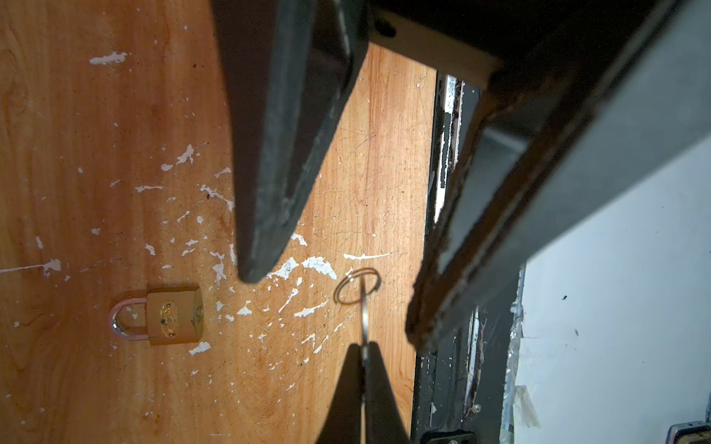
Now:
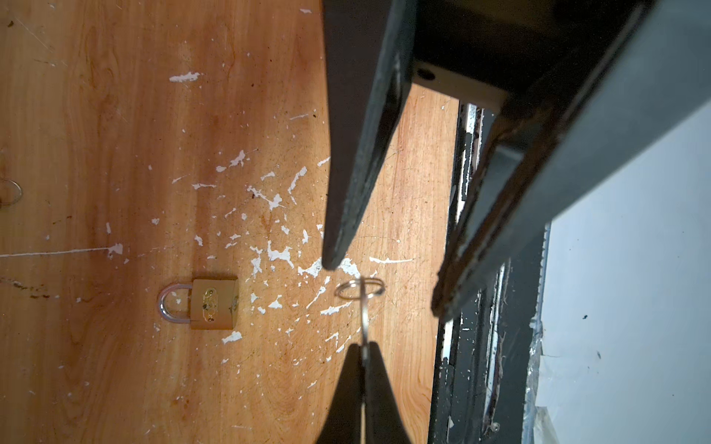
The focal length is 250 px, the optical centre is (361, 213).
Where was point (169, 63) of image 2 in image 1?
[86, 41]
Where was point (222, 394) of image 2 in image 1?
[195, 405]
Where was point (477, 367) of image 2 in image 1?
[459, 355]
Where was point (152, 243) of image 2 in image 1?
[96, 256]
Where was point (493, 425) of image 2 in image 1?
[475, 407]
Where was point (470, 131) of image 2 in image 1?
[449, 111]
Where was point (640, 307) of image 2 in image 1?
[618, 284]
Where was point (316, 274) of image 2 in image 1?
[286, 276]
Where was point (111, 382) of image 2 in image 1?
[69, 406]
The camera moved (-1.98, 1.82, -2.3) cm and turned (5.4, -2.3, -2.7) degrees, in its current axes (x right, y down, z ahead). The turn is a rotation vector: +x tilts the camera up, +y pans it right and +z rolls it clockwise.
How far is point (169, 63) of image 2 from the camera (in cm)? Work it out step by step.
Same point in image 1: (86, 41)
Lens distortion: small, but non-square pixels can throw off triangulation
Depth ~ 25.0 cm
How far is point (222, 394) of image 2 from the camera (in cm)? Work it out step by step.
Same point in image 1: (195, 405)
Lens distortion: small, but non-square pixels can throw off triangulation
Depth ~ 26.6 cm
